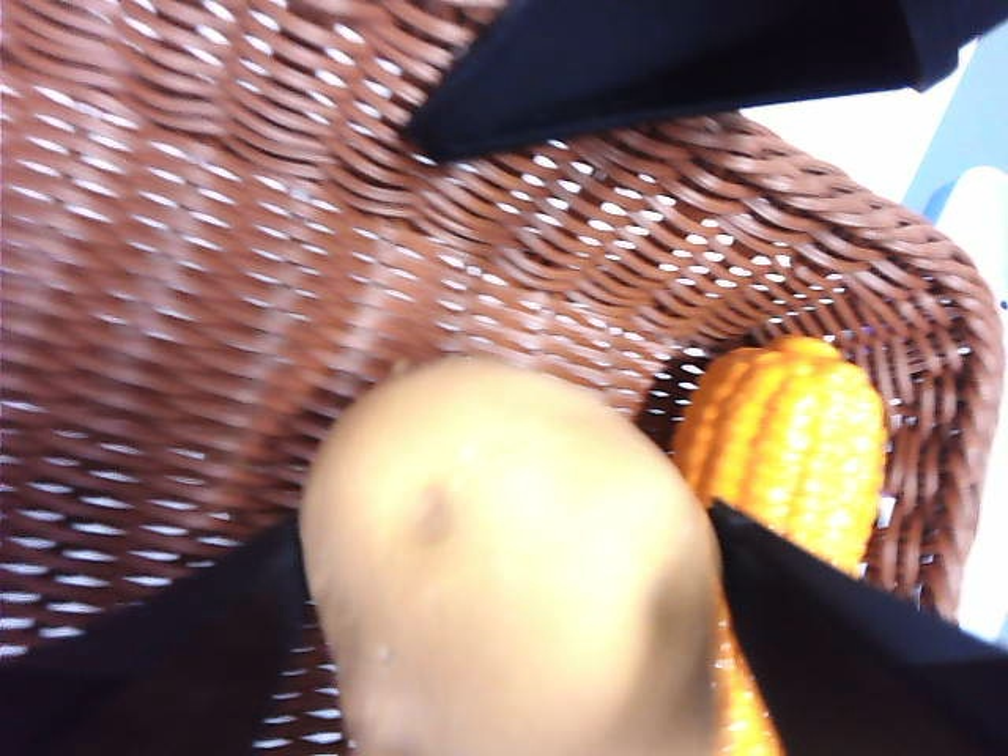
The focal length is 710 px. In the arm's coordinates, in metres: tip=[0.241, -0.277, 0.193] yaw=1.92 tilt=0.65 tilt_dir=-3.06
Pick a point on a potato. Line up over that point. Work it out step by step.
Potato: pixel (512, 569)
Spot straight below the gripper: (515, 523)
Error right in the picture ≈ -0.008 m
Error up in the picture ≈ -0.009 m
Picture right, in the arm's axes = (cos(yaw), sin(yaw)) = (cos(1.92), sin(1.92)) = (-0.342, 0.940)
Picture up, in the arm's axes = (-sin(yaw), cos(yaw)) = (-0.940, -0.342)
Move = error right × picture right + error up × picture up = -0.008 × (-0.342, 0.940) + (-0.009) × (-0.940, -0.342) = (0.011, -0.004) m
Goal = tip + move = (0.241, -0.277) + (0.011, -0.004) = (0.252, -0.281) m
Distance to move = √(0.011² + (-0.004)²) = 0.012 m
Lined up before moving (within 0.02 m)? 0.012 < 0.02, so yes
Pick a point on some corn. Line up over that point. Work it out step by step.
Corn: pixel (796, 443)
Spot straight below the gripper: (515, 523)
Error right in the picture ≈ 0.082 m
Error up in the picture ≈ 0.023 m
Picture right, in the arm's axes = (cos(yaw), sin(yaw)) = (cos(1.92), sin(1.92)) = (-0.342, 0.940)
Picture up, in the arm's axes = (-sin(yaw), cos(yaw)) = (-0.940, -0.342)
Move = error right × picture right + error up × picture up = 0.082 × (-0.342, 0.940) + 0.023 × (-0.940, -0.342) = (-0.050, 0.069) m
Goal = tip + move = (0.241, -0.277) + (-0.050, 0.069) = (0.191, -0.208) m
Distance to move = √((-0.050)² + 0.069²) = 0.085 m
Lined up before moving (within 0.02 m)? 0.085 ≥ 0.02, so no
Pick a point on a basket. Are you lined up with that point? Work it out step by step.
Basket: pixel (191, 315)
Spot straight below the gripper: (515, 523)
Error right in the picture ≈ -0.069 m
Error up in the picture ≈ 0.048 m
Picture right, in the arm's axes = (cos(yaw), sin(yaw)) = (cos(1.92), sin(1.92)) = (-0.342, 0.940)
Picture up, in the arm's axes = (-sin(yaw), cos(yaw)) = (-0.940, -0.342)
Move = error right × picture right + error up × picture up = -0.069 × (-0.342, 0.940) + 0.048 × (-0.940, -0.342) = (-0.022, -0.081) m
Goal = tip + move = (0.241, -0.277) + (-0.022, -0.081) = (0.219, -0.358) m
Distance to move = √((-0.022)² + (-0.081)²) = 0.084 m
Lined up (within 0.02 m)? 0.084 ≥ 0.02, so no
